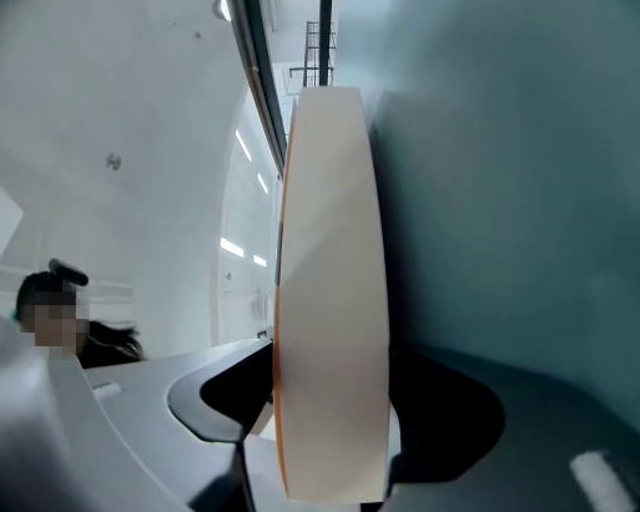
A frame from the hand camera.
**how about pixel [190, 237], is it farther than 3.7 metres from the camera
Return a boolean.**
false

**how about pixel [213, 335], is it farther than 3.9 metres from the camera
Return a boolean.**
false

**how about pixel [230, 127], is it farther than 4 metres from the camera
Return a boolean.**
false

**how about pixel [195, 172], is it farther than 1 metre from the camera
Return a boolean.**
true

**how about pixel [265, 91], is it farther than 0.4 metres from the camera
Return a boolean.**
true

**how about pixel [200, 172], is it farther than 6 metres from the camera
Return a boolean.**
false

